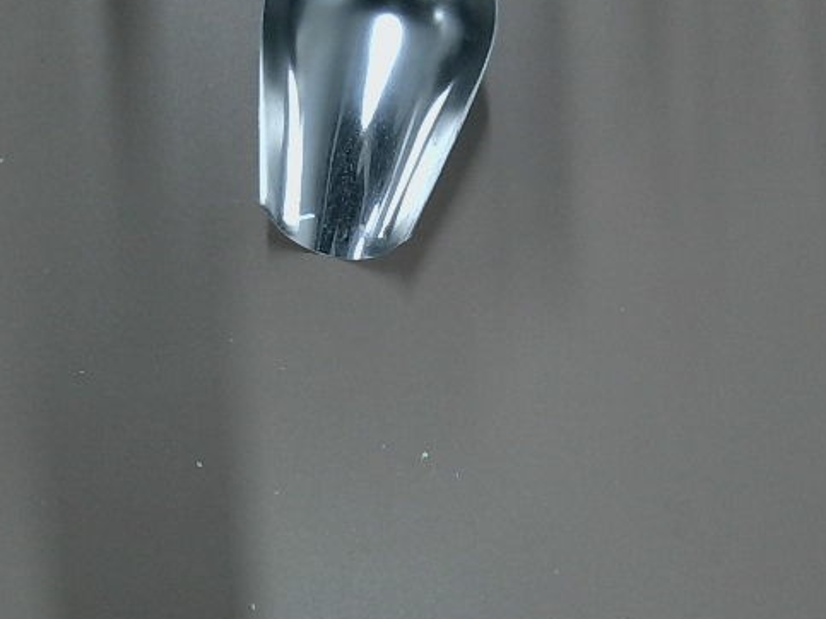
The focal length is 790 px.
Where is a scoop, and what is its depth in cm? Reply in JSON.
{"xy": [378, 33], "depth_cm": 33.4}
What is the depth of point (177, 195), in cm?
36.1
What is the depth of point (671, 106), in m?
0.363
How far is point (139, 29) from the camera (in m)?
0.361
